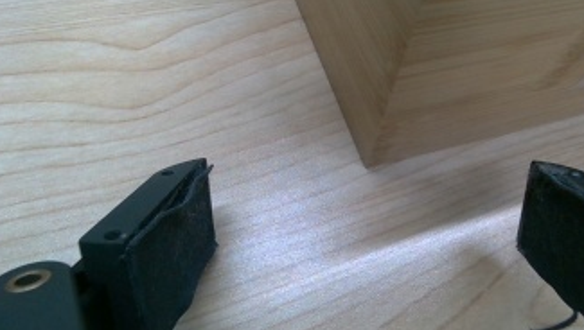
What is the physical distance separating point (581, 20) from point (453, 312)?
7.4 centimetres

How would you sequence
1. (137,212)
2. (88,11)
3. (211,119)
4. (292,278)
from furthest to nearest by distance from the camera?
(88,11), (211,119), (292,278), (137,212)

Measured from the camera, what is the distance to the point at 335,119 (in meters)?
0.122

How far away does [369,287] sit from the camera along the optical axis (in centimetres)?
9.7

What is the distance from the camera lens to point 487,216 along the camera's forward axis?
10.6cm

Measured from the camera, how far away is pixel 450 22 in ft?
0.229

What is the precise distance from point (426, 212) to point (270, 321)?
0.051 meters

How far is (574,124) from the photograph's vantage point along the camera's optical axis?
122 mm

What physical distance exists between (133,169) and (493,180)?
10.4 cm

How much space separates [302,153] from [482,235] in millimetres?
56

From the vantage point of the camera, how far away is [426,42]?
0.073 meters

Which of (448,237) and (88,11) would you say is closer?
(448,237)

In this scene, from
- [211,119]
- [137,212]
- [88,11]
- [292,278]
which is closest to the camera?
[137,212]

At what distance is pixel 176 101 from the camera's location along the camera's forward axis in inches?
4.93

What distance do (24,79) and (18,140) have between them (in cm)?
2.3

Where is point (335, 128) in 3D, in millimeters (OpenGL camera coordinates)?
(14, 11, -121)

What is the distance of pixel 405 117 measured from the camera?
9.5 cm

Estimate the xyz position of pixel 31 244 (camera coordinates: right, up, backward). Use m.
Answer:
(-0.065, -0.020, -0.103)

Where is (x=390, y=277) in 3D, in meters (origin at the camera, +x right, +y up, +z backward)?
(0.026, -0.029, -0.098)

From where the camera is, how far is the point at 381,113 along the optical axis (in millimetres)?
92

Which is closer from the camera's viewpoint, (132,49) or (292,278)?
(292,278)

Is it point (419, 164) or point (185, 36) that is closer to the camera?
point (419, 164)

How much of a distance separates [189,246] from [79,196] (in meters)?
0.048
